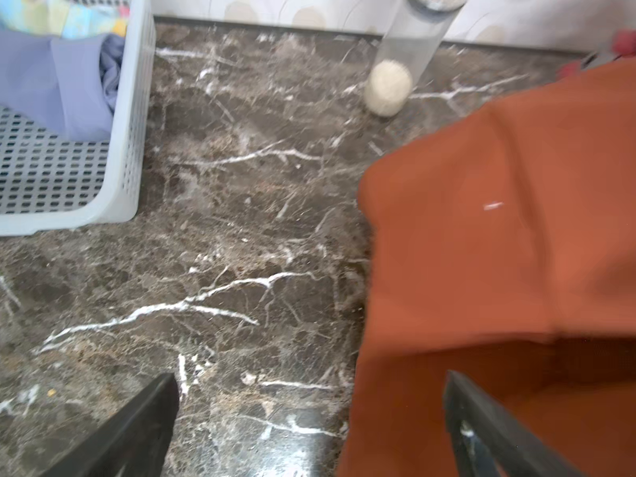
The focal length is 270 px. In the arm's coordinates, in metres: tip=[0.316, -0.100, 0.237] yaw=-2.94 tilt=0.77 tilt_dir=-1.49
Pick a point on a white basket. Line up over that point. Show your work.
White basket: at (18, 181)
Going straight down, the gripper lands at: (289, 344)
Error right in the picture ~ -0.339 m
Error up in the picture ~ 0.181 m
Picture right, in the arm's axes = (cos(yaw), sin(yaw)) = (cos(-2.94), sin(-2.94)) = (-0.980, -0.200)
Picture up, in the arm's axes = (-sin(yaw), cos(yaw)) = (0.200, -0.980)
Move = error right * picture right + error up * picture up = -0.339 * (-0.980, -0.200) + 0.181 * (0.200, -0.980) = (0.368, -0.110) m
Goal = tip + move = (0.316, -0.100) + (0.368, -0.110) = (0.684, -0.210) m
Distance to move = sqrt(0.368**2 + (-0.110)**2) = 0.384 m
Lined up to begin with (within 0.02 m)? 0.384 >= 0.02, so no
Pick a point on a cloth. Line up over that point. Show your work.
Cloth: at (47, 76)
Going straight down, the gripper lands at: (289, 344)
Error right in the picture ~ -0.256 m
Error up in the picture ~ 0.251 m
Picture right, in the arm's axes = (cos(yaw), sin(yaw)) = (cos(-2.94), sin(-2.94)) = (-0.980, -0.200)
Picture up, in the arm's axes = (-sin(yaw), cos(yaw)) = (0.200, -0.980)
Move = error right * picture right + error up * picture up = -0.256 * (-0.980, -0.200) + 0.251 * (0.200, -0.980) = (0.301, -0.195) m
Goal = tip + move = (0.316, -0.100) + (0.301, -0.195) = (0.617, -0.295) m
Distance to move = sqrt(0.301**2 + (-0.195)**2) = 0.359 m
Lined up to begin with (within 0.02 m)? 0.359 >= 0.02, so no
